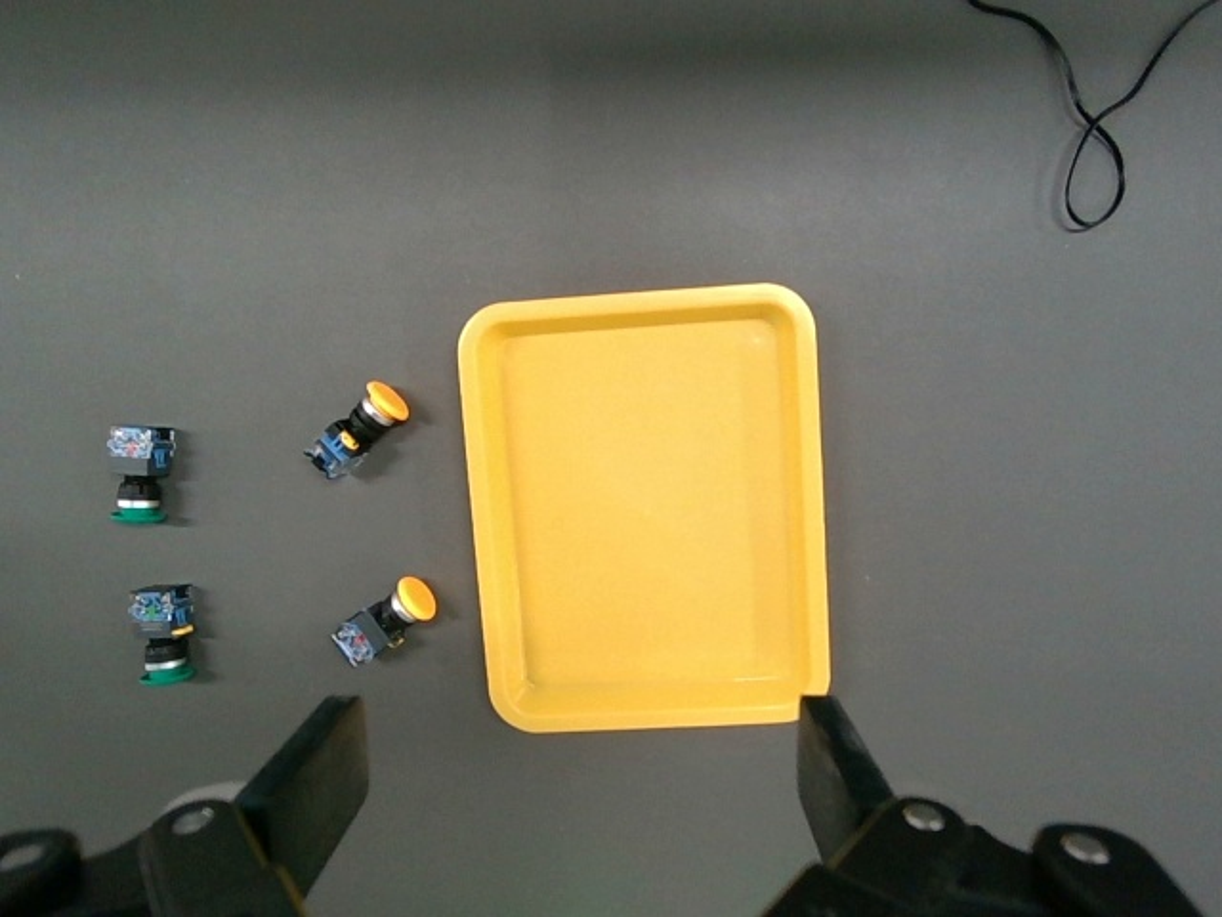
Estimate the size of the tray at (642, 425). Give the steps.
Real span ≈ 32.9 cm
Opposite edges: (633, 294), (659, 727)
Span in the image = √((659 - 633)² + (727 - 294)²) = 434 px
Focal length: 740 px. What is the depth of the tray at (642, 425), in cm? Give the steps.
Distance from the camera = focal length × real span / span in the image = 740 × 32.9 / 434 = 56.1 cm
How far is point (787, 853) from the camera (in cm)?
60.3
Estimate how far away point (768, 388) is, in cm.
56.9
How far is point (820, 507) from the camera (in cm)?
55.2
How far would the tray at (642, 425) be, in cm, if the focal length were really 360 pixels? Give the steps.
Distance from the camera = focal length × real span / span in the image = 360 × 32.9 / 434 = 27.3 cm
